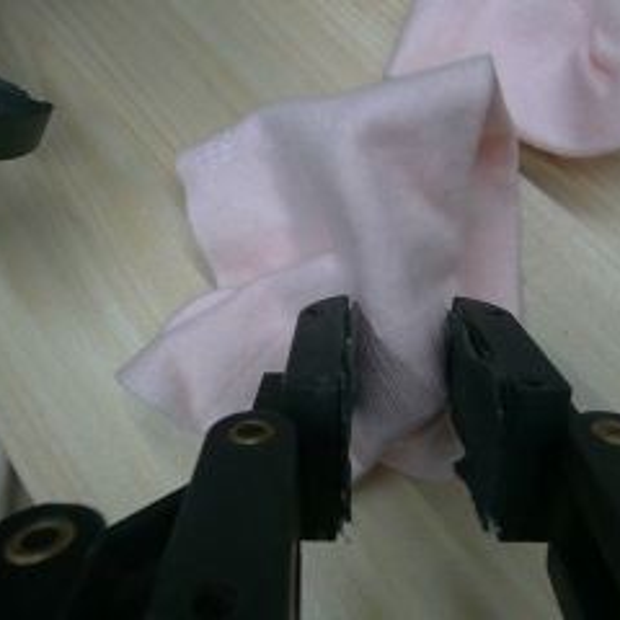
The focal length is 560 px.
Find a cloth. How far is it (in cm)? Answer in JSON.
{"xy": [352, 189], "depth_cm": 11.1}
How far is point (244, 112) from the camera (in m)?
0.154
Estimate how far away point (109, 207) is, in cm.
15.2
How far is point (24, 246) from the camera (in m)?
0.153
